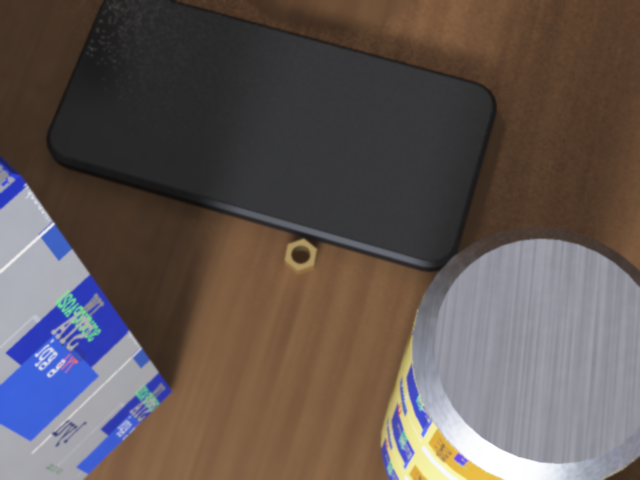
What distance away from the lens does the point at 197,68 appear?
37.4 centimetres

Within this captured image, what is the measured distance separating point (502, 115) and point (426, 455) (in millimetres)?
166

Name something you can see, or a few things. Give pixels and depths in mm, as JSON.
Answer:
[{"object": "phone", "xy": [276, 129], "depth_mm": 366}]

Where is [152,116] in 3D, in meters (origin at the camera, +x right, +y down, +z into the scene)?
(-0.056, -0.042, 0.368)

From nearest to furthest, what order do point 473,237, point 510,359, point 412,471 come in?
point 510,359 < point 412,471 < point 473,237

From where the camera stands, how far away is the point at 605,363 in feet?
0.697

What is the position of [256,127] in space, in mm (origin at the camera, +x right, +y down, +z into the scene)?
(-21, -38, 367)

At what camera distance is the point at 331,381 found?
13.67 inches

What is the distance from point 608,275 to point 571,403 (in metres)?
0.027

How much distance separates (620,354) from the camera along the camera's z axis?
0.213m

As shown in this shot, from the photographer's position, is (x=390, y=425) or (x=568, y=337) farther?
(x=390, y=425)

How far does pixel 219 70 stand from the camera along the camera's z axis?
1.225 ft

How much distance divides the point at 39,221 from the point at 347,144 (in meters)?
0.186

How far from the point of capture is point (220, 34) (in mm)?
378

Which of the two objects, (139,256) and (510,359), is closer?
(510,359)

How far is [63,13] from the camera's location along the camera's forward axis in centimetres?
39.0

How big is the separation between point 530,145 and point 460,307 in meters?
0.169

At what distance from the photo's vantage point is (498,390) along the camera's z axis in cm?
21.1
